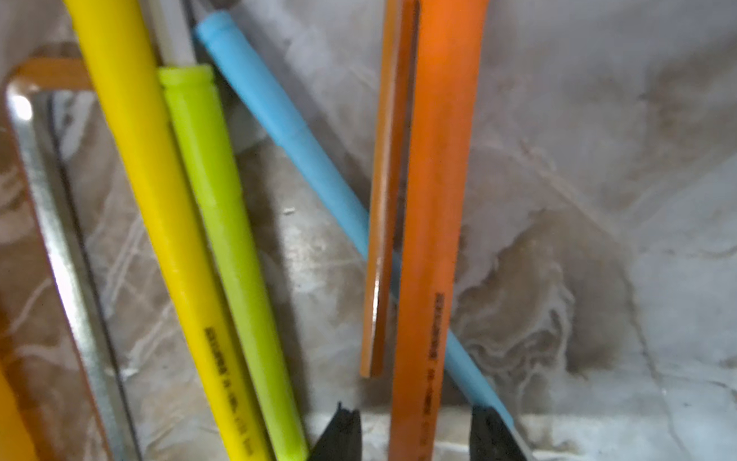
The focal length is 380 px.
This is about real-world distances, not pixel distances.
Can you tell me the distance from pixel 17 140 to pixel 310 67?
0.192 ft

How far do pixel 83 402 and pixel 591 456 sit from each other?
0.142m

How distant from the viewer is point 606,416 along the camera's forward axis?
98 millimetres

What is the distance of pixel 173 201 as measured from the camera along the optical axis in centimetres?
7.6

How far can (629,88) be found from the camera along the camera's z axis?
67 mm

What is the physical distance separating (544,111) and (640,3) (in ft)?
0.078

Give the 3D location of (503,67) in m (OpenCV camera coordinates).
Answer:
(0.026, -0.029, 0.069)

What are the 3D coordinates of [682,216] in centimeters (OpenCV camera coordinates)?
(6.9, -0.3, 7.4)

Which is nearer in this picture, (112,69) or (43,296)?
(112,69)

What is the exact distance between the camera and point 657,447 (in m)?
0.100

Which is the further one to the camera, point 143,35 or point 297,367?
point 297,367

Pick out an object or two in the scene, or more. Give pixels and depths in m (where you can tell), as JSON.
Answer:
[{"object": "yellow key", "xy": [159, 203], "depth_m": 0.075}, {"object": "bare steel key", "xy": [77, 308], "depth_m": 0.098}, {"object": "orange key", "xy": [428, 197]}, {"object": "green key", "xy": [229, 238], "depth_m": 0.080}, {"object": "blue key", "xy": [282, 127], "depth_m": 0.074}]

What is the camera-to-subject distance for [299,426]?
0.105 meters

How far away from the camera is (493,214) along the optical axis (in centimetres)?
8.0

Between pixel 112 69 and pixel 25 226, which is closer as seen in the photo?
pixel 112 69

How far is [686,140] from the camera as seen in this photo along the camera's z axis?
6.8 cm

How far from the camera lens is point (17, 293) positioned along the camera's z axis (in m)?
0.105

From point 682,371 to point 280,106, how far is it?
0.113 metres
